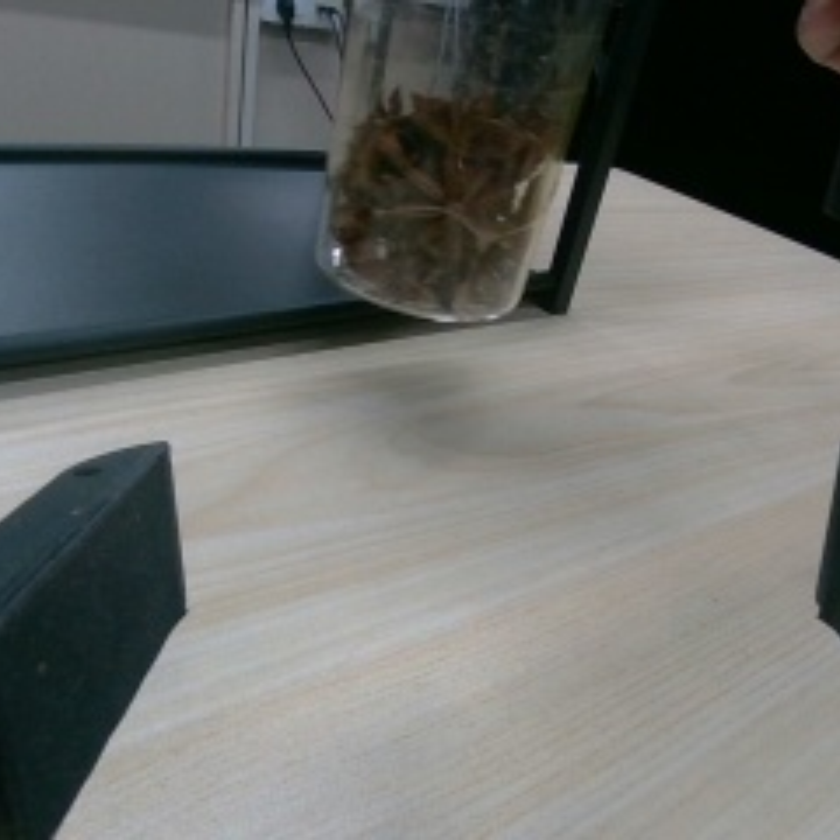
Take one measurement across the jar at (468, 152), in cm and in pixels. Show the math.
Real span ≈ 6.4 cm
Edges: (335, 133), (560, 166)
Apparent span = sqrt((560 - 335)^2 + (166 - 133)^2) = 227 px
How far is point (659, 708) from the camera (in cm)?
16.6
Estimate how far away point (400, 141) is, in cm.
20.3
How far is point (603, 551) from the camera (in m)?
0.209
